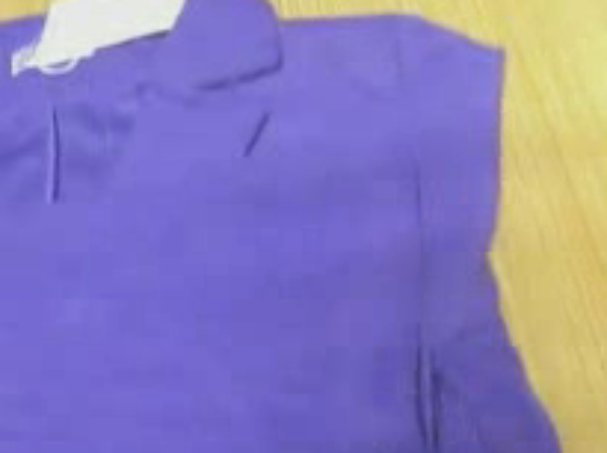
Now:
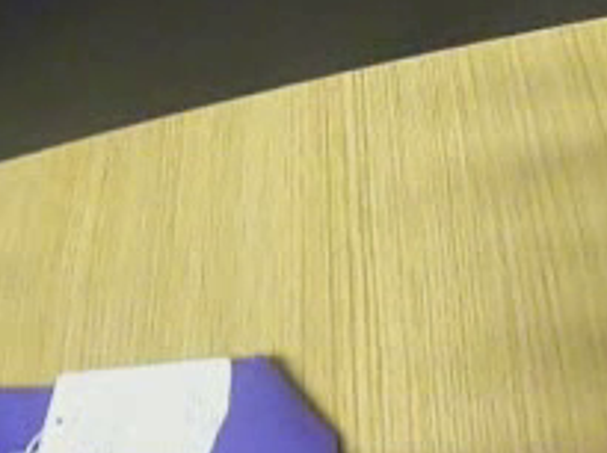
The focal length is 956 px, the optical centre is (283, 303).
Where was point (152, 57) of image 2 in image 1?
out of view
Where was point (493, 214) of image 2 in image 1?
out of view
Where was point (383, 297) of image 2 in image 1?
out of view
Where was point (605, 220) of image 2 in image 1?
out of view
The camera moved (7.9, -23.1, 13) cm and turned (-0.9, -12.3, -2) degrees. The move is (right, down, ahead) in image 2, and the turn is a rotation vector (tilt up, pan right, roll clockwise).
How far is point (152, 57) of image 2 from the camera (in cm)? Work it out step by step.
In image 1: out of view, so can't triangulate
Depth by eye ≈ 40.9 cm
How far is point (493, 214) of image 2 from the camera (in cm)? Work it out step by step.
In image 1: out of view, so can't triangulate
Depth by eye ≈ 37.8 cm
